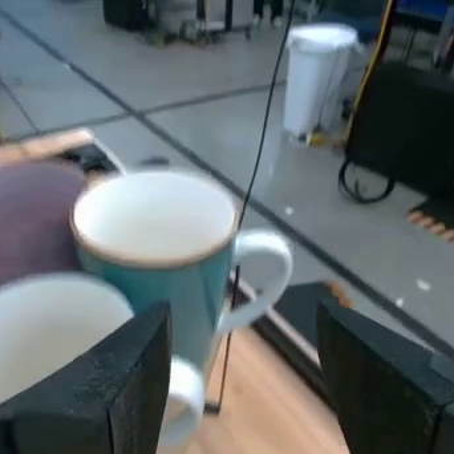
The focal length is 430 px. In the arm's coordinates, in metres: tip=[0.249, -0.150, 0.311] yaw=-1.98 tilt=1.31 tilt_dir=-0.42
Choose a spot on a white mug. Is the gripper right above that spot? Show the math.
White mug: at (25, 348)
Going straight down, the gripper lands: below the picture
Offset right in the picture ≈ -0.090 m
Offset up in the picture ≈ 0.051 m
Picture right, in the arm's axes = (cos(yaw), sin(yaw)) = (cos(-1.98), sin(-1.98)) = (-0.398, -0.917)
Picture up, in the arm's axes = (-sin(yaw), cos(yaw)) = (0.917, -0.398)
Move = offset right · picture right + offset up · picture up = -0.090 · (-0.398, -0.917) + 0.051 · (0.917, -0.398) = (0.083, 0.062) m
Target = tip + move = (0.249, -0.150) + (0.083, 0.062) = (0.332, -0.088) m
Length of the move = √(0.083² + 0.062²) = 0.104 m
Lined up (within 0.02 m)? 0.104 ≥ 0.02, so no
